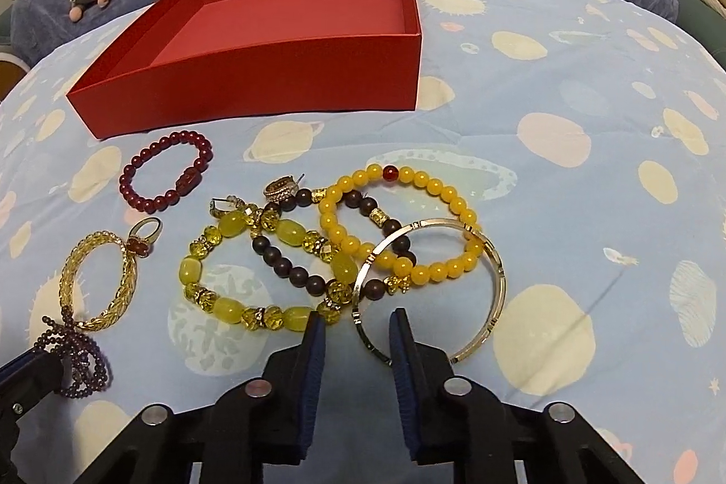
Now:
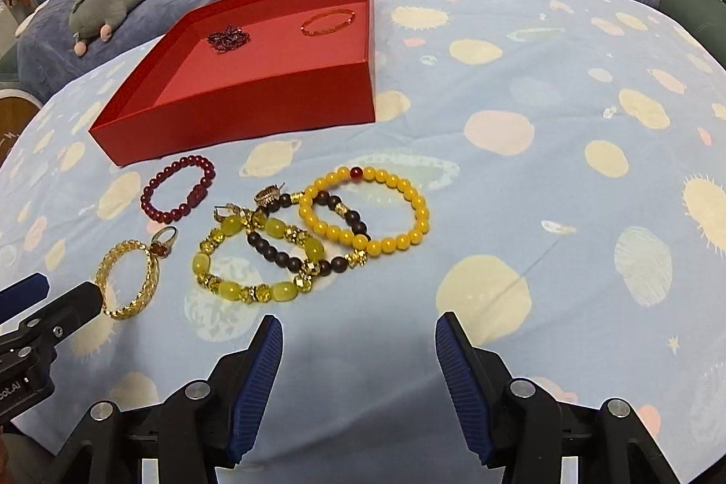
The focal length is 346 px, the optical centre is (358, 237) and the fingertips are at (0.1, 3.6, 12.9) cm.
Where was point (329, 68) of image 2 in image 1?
[365, 38]
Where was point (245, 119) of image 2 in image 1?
[255, 91]
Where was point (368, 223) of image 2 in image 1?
[412, 237]
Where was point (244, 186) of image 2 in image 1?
[249, 174]
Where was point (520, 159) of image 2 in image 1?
[579, 173]
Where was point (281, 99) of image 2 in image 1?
[306, 69]
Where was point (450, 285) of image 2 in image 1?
[510, 320]
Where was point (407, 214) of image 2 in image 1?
[457, 231]
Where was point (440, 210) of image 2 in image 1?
[495, 227]
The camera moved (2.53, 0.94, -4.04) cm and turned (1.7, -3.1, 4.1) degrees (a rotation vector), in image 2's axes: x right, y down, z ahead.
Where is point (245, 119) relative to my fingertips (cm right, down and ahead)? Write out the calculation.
Same point in image 1: (255, 91)
Lens distortion: large, but it has little effect on this depth
Without the rotation = (255, 91) rotated by (-1.7, 3.1, -4.1) degrees = (267, 112)
Shift in x = 267 - 245 = 22 px
Pixels from centre = 267 - 358 = -91 px
Depth = (focal length * move right - pixels from centre * move ahead) / shift = (346 * 2.53 - (-91) * (-4.04)) / 22 = (875.38 - 367.64) / 22 = 507.74 / 22 = 23.1 cm
Right of the camera: about -8.2 cm
Down from the camera: about -8.6 cm
From the fingertips = (right, down, depth) - fingertips = (-8.2, -8.6, 23.1) - (0.1, 3.6, 12.9) = (-8.3, -12.2, 10.2) cm
If I closed now, would that point be between the fingertips? no
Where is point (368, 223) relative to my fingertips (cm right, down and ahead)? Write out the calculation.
Same point in image 1: (412, 237)
Lens distortion: small
Without the rotation = (412, 237) rotated by (-1.7, 3.1, -4.1) degrees = (432, 243)
Shift in x = 432 - 368 = 64 px
Pixels from centre = 432 - 358 = 74 px
Depth = (focal length * move right - pixels from centre * move ahead) / shift = (346 * 2.53 - 74 * (-4.04)) / 64 = (875.38 - (-298.96)) / 64 = 1174.34 / 64 = 18.3 cm
Right of the camera = (x - centre x) * depth / focal length = (368 - 358) * 18.3 / 346 = 0.5 cm
Down from the camera = (y - centre y) * depth / focal length = (223 - 237) * 18.3 / 346 = -0.7 cm
From the fingertips = (right, down, depth) - fingertips = (0.5, -0.7, 18.3) - (0.1, 3.6, 12.9) = (0.4, -4.3, 5.4) cm
If I closed now, would that point be between the fingertips? no
